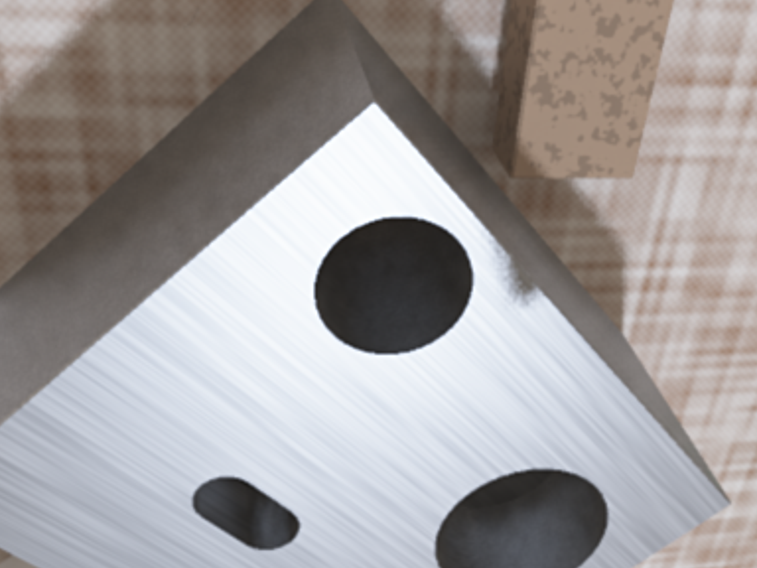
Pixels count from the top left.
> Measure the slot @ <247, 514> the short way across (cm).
1.4 centimetres
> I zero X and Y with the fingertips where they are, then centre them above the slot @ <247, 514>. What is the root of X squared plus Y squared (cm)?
2.6 centimetres
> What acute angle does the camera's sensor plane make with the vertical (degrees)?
58°
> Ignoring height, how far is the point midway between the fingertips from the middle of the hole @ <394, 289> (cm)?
4.0 centimetres
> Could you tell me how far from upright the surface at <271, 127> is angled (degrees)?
0°
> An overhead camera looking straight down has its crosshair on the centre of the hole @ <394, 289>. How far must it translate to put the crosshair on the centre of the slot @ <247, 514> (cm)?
6.6 centimetres
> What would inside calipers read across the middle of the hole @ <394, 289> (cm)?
3.2 centimetres
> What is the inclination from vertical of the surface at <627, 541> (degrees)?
90°
